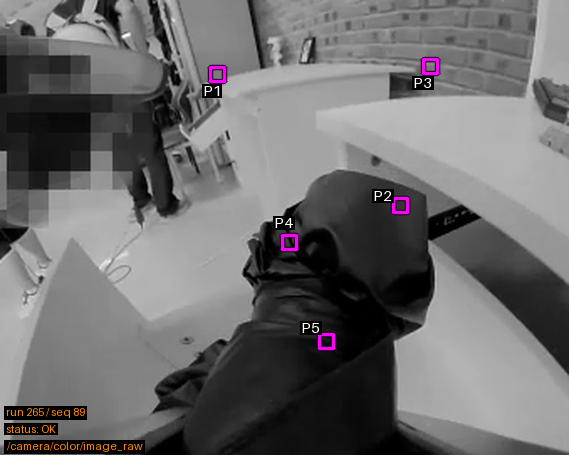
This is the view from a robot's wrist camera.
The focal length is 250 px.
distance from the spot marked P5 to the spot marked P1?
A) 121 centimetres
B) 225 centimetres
B
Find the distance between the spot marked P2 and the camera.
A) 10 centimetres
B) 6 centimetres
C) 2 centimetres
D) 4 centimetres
A
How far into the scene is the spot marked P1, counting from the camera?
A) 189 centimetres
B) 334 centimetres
A
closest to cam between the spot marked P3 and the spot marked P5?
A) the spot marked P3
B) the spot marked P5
B
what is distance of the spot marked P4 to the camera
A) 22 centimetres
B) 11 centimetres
B
